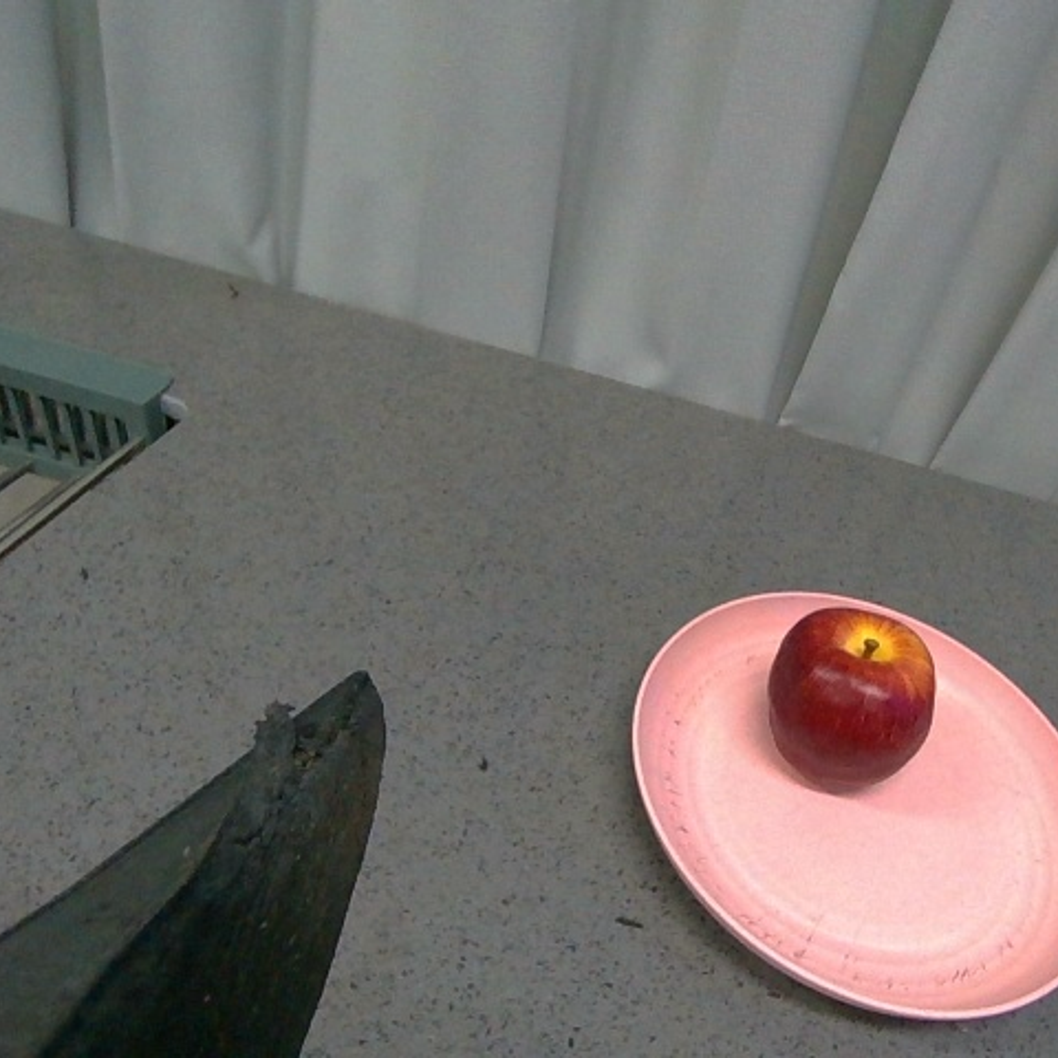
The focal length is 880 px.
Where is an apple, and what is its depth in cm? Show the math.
Position in the image: (849, 673)
Edges: (851, 607), (851, 787)
Size in pixels = 787 − 607 = 180 px
True size ≈ 8.2 cm
Depth = focal length × true size ÷ size in pixels = 880 × 8.2 ÷ 180 = 40.1 cm
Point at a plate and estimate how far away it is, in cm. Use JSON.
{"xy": [942, 891], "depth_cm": 38.7}
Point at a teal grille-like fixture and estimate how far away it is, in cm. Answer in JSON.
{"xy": [51, 413], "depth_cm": 57.4}
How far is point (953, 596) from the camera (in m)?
0.57
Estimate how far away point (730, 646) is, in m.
0.46
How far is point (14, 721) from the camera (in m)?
0.36
